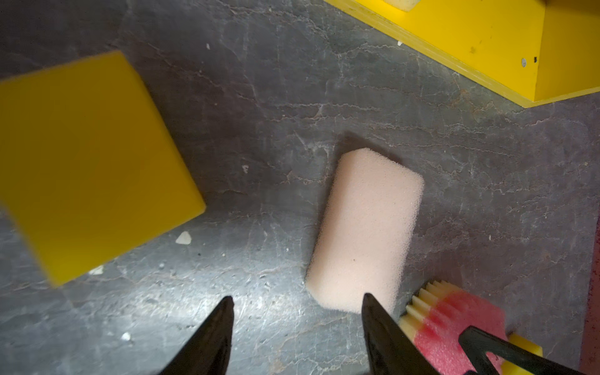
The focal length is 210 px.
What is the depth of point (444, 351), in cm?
17.4
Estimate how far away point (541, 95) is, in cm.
24.9
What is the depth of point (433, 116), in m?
0.215
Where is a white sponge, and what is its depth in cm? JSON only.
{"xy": [361, 249], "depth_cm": 15.7}
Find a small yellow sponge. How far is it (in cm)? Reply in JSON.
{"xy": [98, 188], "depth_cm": 10.0}
